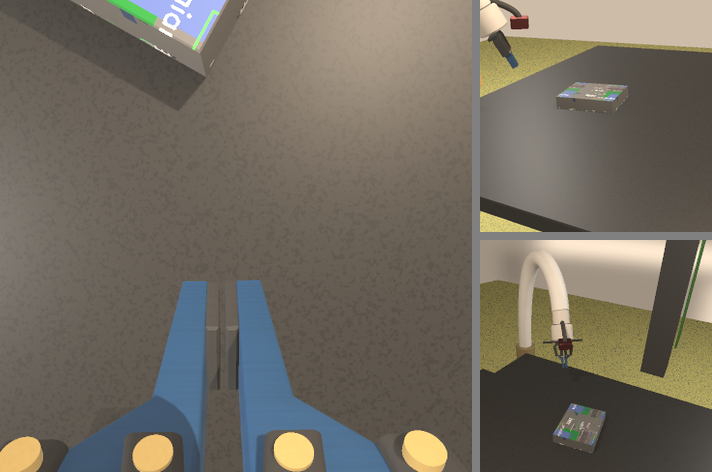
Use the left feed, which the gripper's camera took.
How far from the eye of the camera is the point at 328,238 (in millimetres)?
209

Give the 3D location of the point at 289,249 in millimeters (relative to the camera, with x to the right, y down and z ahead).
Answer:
(27, 7, 209)

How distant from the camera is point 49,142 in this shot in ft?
0.679

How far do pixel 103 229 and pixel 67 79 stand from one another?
7.7cm

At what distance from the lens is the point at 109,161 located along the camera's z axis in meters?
0.207

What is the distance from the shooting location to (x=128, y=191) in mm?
208

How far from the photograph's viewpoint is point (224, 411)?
21.5 centimetres

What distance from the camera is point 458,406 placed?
0.700 ft

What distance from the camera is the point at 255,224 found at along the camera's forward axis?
20.9 centimetres

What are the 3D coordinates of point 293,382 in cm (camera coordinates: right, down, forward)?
(3.0, 7.5, 21.4)

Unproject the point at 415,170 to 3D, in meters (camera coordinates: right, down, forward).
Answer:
(0.089, -0.032, 0.206)

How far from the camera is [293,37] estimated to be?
0.202m

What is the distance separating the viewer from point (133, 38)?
203 millimetres
